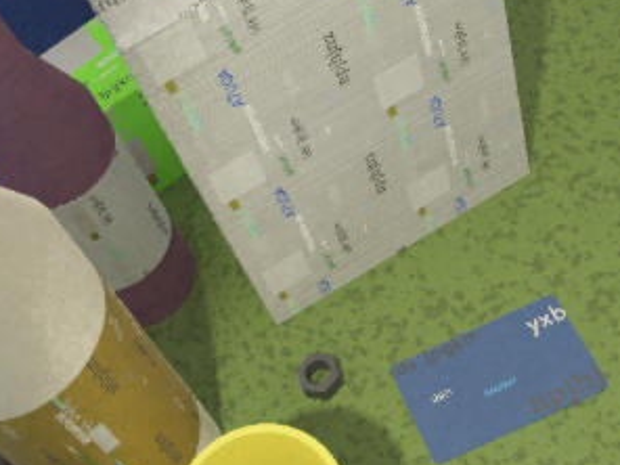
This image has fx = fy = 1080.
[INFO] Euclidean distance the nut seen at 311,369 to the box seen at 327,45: 17 centimetres
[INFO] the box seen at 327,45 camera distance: 43 centimetres
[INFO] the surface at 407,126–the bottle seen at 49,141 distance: 16 centimetres
